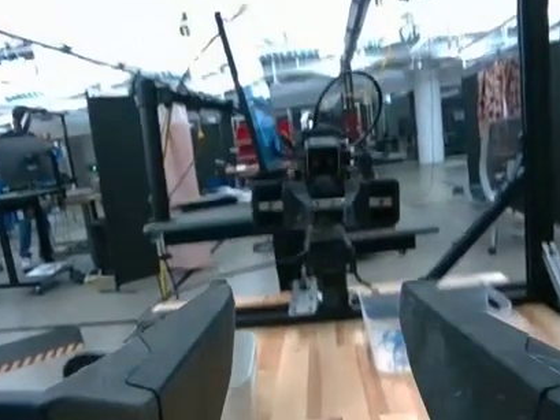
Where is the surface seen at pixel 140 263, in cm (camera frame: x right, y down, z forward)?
(-121.5, 46.7, 384.5)

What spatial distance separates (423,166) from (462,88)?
3.281 feet

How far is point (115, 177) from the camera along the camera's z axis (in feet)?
12.013

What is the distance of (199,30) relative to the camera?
4.810 m

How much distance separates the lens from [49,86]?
4.996m

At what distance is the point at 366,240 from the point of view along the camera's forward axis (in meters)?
1.144

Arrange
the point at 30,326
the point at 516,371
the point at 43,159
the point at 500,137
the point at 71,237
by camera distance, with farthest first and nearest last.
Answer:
1. the point at 71,237
2. the point at 43,159
3. the point at 500,137
4. the point at 30,326
5. the point at 516,371

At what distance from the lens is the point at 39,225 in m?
4.567

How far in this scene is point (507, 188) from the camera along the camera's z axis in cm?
74.3

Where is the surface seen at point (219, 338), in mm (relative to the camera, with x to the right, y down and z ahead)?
(-12, 25, 86)

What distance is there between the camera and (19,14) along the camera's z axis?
14.617ft

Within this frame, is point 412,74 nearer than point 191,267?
No

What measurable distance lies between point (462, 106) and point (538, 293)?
4564 mm

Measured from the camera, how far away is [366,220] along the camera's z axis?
22.03 inches

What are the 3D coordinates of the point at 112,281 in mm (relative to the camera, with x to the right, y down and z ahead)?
(-1647, 705, 4347)

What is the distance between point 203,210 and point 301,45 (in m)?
3.989

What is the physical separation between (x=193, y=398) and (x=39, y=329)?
151.82 inches

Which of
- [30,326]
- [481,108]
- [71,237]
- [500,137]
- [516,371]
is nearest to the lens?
[516,371]

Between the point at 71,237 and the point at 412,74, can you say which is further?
the point at 71,237

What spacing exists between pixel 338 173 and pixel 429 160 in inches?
184.41

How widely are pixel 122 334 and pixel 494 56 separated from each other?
14.810 ft

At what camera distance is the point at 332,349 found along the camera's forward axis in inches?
27.15
